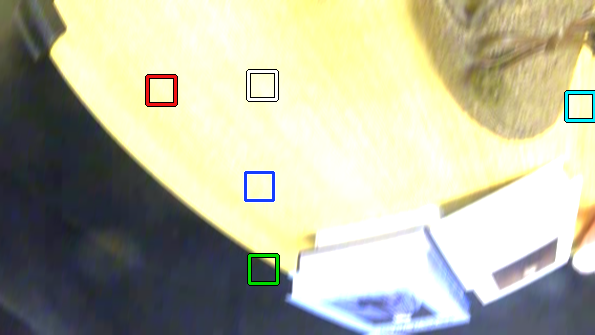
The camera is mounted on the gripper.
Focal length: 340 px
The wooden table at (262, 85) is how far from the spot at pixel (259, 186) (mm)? 152
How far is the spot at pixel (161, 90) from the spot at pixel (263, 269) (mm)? 722
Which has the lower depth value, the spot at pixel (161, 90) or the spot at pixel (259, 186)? spot at pixel (161, 90)
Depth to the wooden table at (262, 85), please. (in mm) 261
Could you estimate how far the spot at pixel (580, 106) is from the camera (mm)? 232
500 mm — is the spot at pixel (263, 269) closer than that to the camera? no
